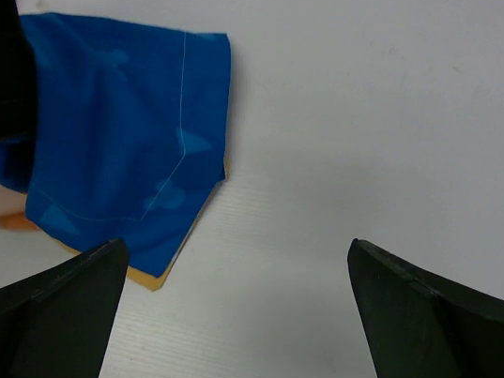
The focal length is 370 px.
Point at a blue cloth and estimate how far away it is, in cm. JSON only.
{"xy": [132, 95], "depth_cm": 31.9}
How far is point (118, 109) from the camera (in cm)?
31.3
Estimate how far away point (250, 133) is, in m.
0.359
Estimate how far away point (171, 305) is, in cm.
34.3
